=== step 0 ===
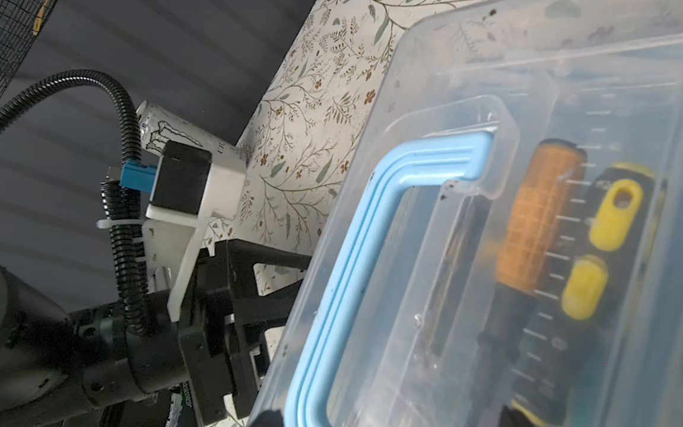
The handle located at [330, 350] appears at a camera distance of 16.3cm.
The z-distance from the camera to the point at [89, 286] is 72.8cm.
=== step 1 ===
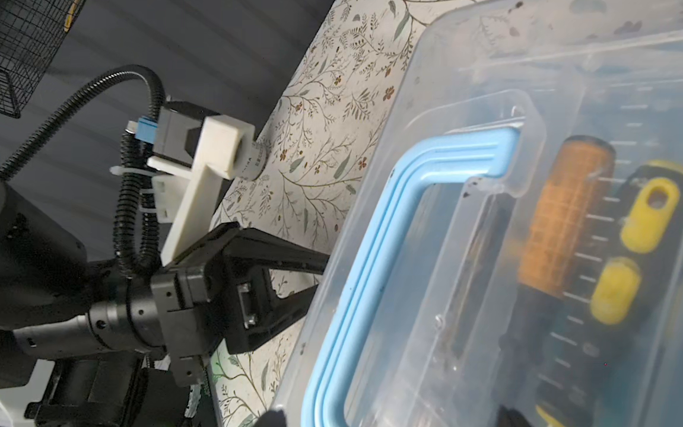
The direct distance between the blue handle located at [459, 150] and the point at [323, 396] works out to 11.0cm.
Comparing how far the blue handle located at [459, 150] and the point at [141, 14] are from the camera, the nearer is the blue handle located at [459, 150].
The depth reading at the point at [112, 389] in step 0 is 25.2cm.
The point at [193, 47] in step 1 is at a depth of 64.4cm.
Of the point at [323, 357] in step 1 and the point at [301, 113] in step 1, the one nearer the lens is the point at [323, 357] in step 1.
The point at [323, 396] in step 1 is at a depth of 17.1cm.
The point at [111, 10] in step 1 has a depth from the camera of 59.0cm.
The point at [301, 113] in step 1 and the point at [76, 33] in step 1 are 31.2cm apart.
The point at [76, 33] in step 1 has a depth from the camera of 58.7cm.
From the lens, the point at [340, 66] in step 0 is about 50.8cm away.
